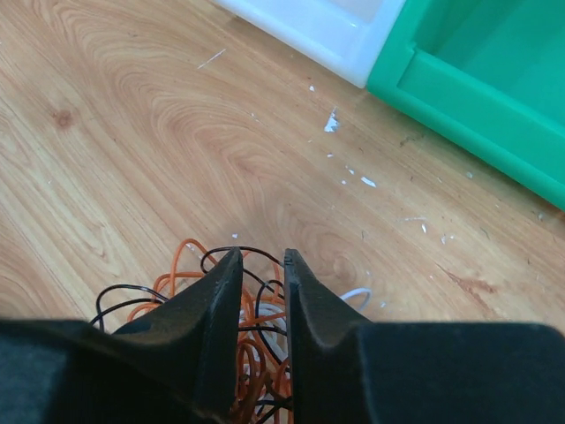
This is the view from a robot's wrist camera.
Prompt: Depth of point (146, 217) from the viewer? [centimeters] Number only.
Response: 21.6

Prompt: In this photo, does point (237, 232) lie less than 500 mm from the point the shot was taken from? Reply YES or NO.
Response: YES

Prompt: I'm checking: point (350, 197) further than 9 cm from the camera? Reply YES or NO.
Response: YES

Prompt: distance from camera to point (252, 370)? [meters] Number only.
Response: 0.178

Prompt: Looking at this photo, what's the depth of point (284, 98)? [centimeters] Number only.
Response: 23.3

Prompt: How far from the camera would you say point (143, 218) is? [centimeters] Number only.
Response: 21.6

